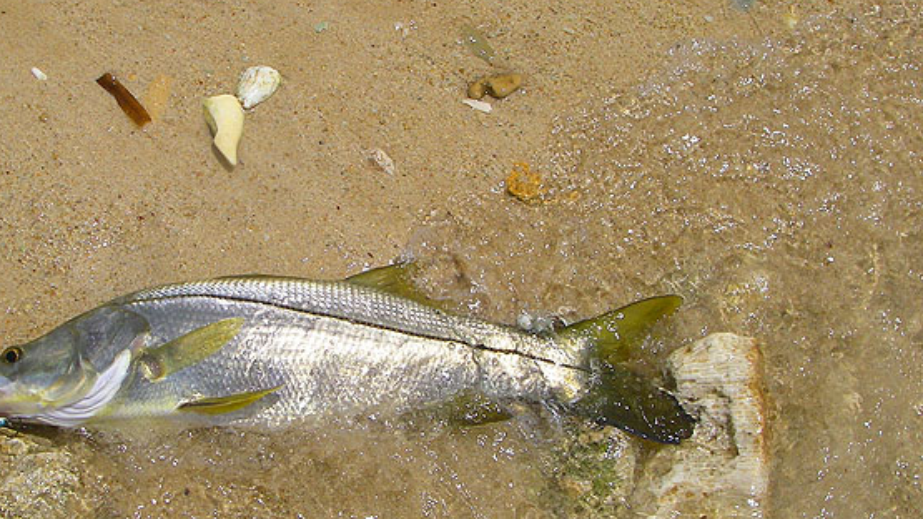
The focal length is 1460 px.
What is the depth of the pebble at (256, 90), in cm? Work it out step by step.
Opposite edges: (237, 85), (281, 85)
Real size ≈ 4.3 cm
Size in the image = 281 - 237 = 44 px
Distance from the camera = focal length * real size / size in the image = 1460 * 4.3 / 44 = 142.7 cm
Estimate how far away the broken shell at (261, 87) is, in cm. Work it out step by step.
Opposite edges: (236, 85), (281, 85)
Real size ≈ 4.4 cm
Size in the image = 281 - 236 = 45 px
Distance from the camera = focal length * real size / size in the image = 1460 * 4.4 / 45 = 142.8 cm
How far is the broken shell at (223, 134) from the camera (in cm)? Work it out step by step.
Opposite edges: (229, 94), (229, 167)
Real size ≈ 7.5 cm
Size in the image = 167 - 94 = 73 px
Distance from the camera = focal length * real size / size in the image = 1460 * 7.5 / 73 = 150.0 cm
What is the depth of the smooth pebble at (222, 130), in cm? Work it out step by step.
Opposite edges: (229, 94), (229, 167)
Real size ≈ 7.5 cm
Size in the image = 167 - 94 = 73 px
Distance from the camera = focal length * real size / size in the image = 1460 * 7.5 / 73 = 150.0 cm
